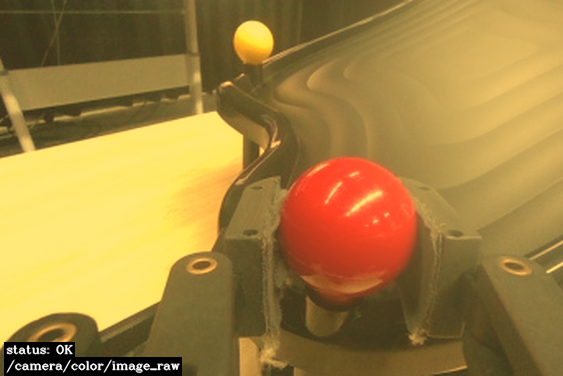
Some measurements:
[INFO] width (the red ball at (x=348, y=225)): 3.3 cm
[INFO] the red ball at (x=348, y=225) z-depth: 7.8 cm
